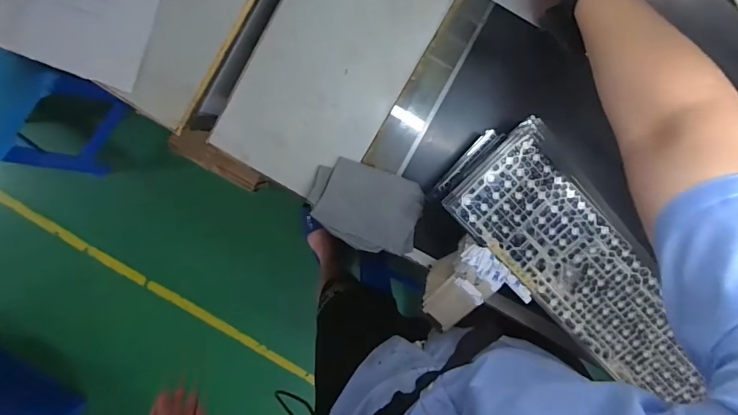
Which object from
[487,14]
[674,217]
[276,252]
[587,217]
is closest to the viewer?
[674,217]

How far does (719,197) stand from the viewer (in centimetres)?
26.7

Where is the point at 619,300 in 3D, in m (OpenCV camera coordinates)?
(0.309, 0.115, 0.515)

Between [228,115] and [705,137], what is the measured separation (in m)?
0.527

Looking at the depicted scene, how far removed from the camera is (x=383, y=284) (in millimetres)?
1322

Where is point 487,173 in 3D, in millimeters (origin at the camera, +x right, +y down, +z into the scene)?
(138, -40, 486)

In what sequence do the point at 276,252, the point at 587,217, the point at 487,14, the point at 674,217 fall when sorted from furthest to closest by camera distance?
1. the point at 276,252
2. the point at 487,14
3. the point at 587,217
4. the point at 674,217

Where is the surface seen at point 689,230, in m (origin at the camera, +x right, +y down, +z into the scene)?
(0.207, 0.015, 0.269)

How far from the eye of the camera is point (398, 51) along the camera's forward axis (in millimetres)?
582

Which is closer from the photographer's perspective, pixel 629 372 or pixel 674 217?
pixel 674 217

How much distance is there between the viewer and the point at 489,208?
493 millimetres

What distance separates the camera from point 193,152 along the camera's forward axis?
52.93 inches

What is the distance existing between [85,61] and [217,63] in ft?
0.599

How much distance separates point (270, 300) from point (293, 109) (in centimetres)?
102.0

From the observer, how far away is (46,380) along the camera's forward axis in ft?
4.671

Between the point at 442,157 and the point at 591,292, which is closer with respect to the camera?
the point at 591,292

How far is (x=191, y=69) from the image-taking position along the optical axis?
0.618m

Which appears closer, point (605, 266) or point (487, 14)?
point (605, 266)

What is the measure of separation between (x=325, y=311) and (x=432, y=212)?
0.415 metres

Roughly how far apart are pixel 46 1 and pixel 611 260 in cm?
82.2

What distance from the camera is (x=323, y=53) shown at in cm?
57.7

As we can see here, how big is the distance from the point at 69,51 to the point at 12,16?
7.8 centimetres

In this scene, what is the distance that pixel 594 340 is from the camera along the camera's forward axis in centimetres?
52.9
